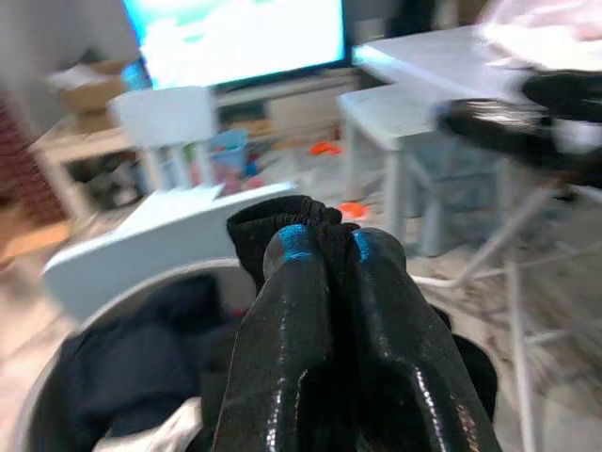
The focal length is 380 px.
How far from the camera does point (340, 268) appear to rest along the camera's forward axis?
0.278 feet

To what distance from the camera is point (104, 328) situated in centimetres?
46.1

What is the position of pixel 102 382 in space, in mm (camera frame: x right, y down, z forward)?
(-216, 166, 402)

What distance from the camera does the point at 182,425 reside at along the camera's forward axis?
0.32 metres

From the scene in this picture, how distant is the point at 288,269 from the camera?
0.07 meters

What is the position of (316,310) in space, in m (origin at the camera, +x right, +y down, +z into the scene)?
(0.002, 0.014, 0.063)

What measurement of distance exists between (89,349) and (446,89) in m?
0.61

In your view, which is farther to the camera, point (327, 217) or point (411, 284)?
point (327, 217)

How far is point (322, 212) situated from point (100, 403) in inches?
15.35

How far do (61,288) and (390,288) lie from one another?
57.3cm

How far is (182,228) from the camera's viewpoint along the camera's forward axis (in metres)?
0.54

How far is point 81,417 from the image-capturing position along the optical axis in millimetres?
390

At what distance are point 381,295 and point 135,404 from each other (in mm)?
396

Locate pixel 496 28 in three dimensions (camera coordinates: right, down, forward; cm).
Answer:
(31.5, -32.6, 61.5)

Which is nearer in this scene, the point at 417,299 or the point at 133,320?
the point at 417,299

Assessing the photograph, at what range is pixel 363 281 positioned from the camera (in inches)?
2.79

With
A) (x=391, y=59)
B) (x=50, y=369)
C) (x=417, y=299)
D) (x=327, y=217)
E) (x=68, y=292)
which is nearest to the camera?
(x=417, y=299)

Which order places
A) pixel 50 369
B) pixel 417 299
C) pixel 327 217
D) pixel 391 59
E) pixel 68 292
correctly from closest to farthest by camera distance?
pixel 417 299 < pixel 327 217 < pixel 50 369 < pixel 68 292 < pixel 391 59

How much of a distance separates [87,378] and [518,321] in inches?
34.02

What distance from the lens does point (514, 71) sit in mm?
602

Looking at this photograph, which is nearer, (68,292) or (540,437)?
(68,292)

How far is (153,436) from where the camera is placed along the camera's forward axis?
0.33 metres

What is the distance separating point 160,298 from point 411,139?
2.941 ft
